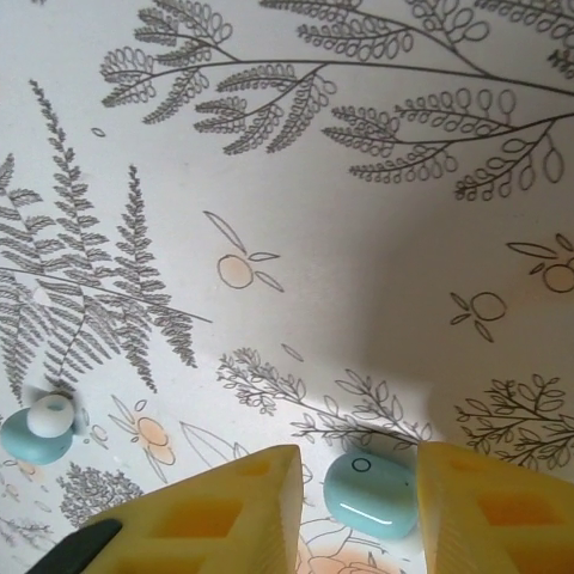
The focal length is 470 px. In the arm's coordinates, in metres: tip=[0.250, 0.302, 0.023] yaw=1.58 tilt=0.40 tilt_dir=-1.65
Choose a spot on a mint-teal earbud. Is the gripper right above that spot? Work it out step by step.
Mint-teal earbud: at (370, 490)
Going straight down, the gripper lands at: (378, 429)
Error right in the image ≈ 0.002 m
Error up in the image ≈ -0.007 m
Image right, in the arm's axes = (cos(yaw), sin(yaw)) = (cos(1.58), sin(1.58)) = (-0.009, 1.000)
Image up, in the arm's axes = (-sin(yaw), cos(yaw)) = (-1.000, -0.009)
Move = error right * image right + error up * image up = 0.002 * (-0.009, 1.000) + (-0.007) * (-1.000, -0.009) = (0.007, 0.002) m
New position = tip + move = (0.250, 0.302) + (0.007, 0.002) = (0.257, 0.304) m
Distance to move = sqrt(0.007^2 + 0.002^2) = 0.007 m
Lined up (within 0.02 m)? 0.007 < 0.02, so yes
